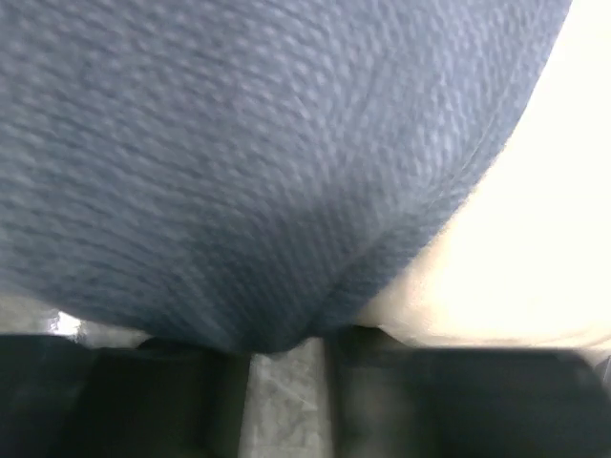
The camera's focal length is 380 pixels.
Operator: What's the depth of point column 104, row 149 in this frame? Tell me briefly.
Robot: In camera coordinates, point column 104, row 149 has a depth of 0.067 m.
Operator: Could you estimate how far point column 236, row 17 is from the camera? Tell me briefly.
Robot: Measured from the camera, point column 236, row 17 is 0.065 m away.
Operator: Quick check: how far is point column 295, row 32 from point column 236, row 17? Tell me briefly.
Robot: The distance of point column 295, row 32 from point column 236, row 17 is about 0.011 m.
